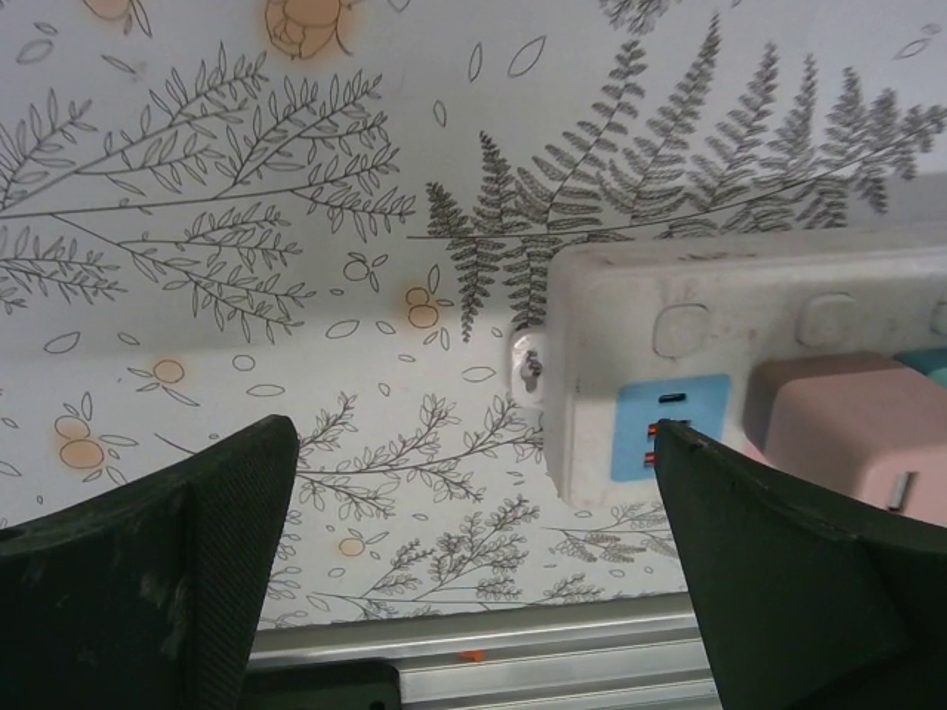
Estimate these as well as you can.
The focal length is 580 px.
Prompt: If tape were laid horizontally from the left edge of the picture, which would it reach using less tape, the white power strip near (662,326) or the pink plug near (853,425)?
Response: the white power strip

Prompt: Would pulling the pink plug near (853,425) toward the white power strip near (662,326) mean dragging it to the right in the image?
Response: no

